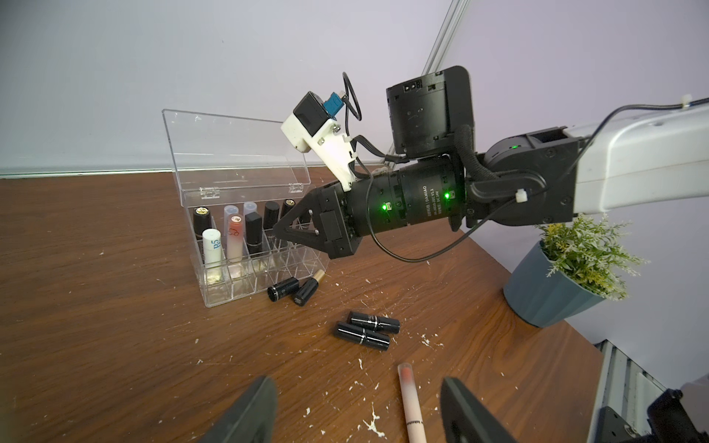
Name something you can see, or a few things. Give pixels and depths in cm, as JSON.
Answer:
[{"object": "pink tube", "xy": [409, 403], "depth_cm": 29.5}]

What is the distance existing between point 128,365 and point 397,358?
0.30 m

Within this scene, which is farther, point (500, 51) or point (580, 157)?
point (500, 51)

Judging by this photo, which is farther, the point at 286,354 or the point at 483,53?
the point at 483,53

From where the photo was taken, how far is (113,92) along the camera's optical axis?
0.39m

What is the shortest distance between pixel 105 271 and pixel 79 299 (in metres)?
0.04

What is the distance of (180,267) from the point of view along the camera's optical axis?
33.4 cm

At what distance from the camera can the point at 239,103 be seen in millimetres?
502

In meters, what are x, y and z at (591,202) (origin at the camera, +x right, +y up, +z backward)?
(0.174, 0.026, -0.183)

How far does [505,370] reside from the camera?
0.40m

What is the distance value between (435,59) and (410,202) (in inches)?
24.78

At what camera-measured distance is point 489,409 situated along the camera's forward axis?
0.34 meters

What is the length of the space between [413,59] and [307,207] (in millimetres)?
621

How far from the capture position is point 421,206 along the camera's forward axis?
0.762ft

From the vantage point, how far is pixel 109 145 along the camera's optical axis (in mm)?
422

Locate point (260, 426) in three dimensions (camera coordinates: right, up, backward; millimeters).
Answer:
(-30, -55, -79)

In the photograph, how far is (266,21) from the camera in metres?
0.44

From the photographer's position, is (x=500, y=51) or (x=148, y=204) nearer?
(x=148, y=204)
